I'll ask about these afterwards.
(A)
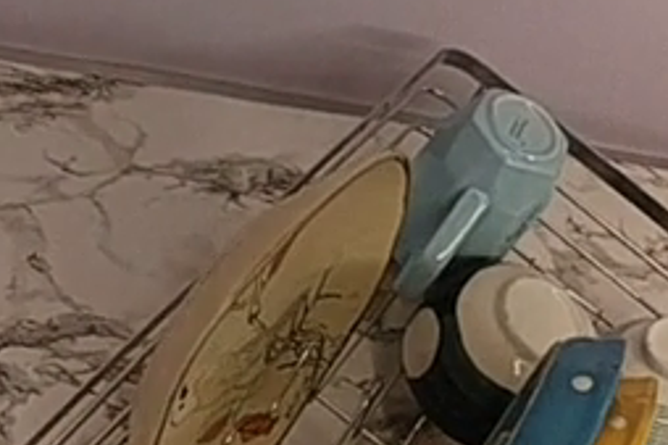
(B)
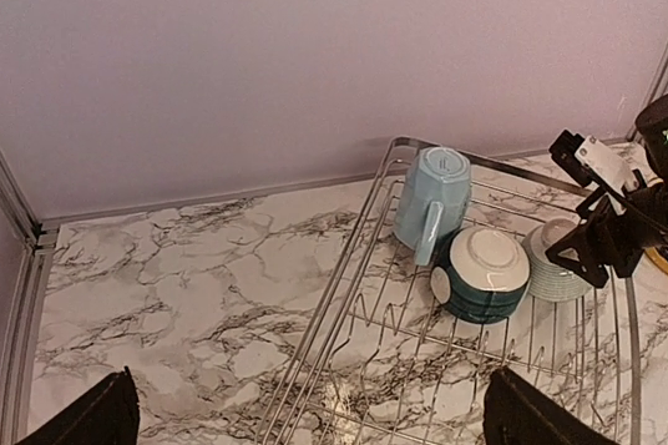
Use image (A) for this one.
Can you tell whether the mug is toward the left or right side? right
